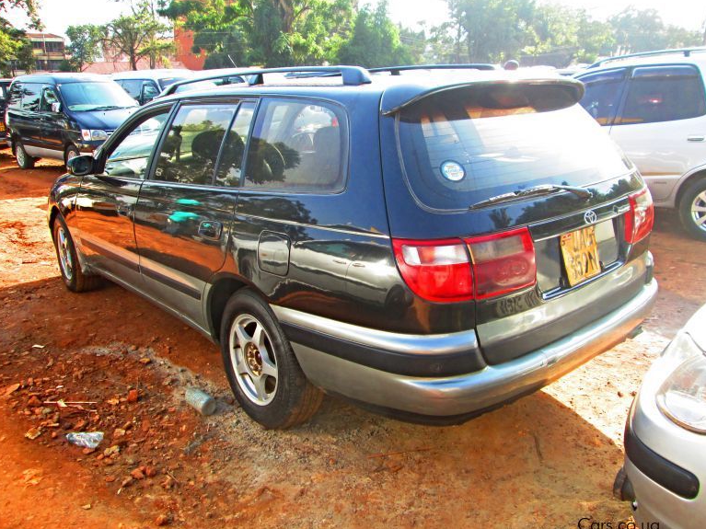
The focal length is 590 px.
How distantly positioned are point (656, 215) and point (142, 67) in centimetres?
5606

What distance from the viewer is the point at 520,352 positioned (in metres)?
2.42

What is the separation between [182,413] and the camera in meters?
3.36

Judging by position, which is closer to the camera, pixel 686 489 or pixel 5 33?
pixel 686 489

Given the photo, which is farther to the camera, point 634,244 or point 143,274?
point 143,274

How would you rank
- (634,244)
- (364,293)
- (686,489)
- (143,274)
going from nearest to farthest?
(686,489) < (364,293) < (634,244) < (143,274)

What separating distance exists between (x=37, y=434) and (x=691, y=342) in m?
3.14

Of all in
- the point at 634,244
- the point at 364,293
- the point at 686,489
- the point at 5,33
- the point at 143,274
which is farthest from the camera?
the point at 5,33

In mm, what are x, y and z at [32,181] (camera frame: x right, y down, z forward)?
(-6460, -1671, 11917)

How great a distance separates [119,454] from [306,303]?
1328 mm

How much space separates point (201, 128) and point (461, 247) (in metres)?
1.93

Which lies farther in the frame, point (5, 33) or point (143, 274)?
point (5, 33)

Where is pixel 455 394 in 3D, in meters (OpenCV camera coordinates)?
(0.39, 0.50, 2.27)

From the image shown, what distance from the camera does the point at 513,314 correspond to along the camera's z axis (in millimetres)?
2368

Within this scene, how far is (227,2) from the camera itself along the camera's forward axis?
3268 cm

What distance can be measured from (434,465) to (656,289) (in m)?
1.56

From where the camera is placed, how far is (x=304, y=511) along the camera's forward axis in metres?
2.56

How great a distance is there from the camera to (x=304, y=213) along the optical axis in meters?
2.63

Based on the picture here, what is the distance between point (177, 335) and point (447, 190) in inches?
109

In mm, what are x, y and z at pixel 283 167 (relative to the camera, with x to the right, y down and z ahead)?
(-340, -470, 2867)

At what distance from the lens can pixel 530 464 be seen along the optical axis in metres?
2.81

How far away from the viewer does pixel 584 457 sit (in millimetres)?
2838

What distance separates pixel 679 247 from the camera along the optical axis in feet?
20.5
